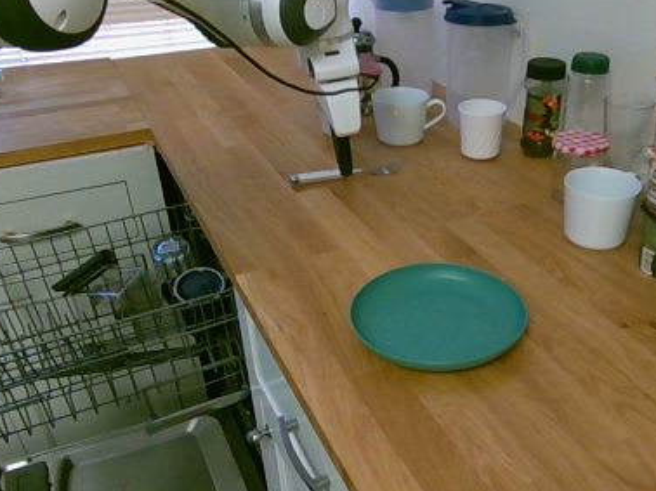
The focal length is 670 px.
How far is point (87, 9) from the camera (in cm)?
51.9
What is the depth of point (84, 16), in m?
0.52
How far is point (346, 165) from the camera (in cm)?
107.6
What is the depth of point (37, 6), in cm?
48.7
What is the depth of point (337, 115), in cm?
93.8
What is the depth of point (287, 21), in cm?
83.2
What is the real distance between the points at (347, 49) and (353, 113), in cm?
9.0
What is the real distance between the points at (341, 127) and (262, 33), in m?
0.16
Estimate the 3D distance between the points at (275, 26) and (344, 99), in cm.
13.7
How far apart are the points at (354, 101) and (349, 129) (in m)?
0.04
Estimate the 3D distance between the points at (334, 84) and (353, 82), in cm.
2.7
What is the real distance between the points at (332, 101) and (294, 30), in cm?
11.5
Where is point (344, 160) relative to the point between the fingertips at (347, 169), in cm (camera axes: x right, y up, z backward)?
-0.3, 1.0, 2.4
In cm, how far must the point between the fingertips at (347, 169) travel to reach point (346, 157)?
3.2
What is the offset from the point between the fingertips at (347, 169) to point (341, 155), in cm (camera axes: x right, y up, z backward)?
-0.8, 1.6, 3.3
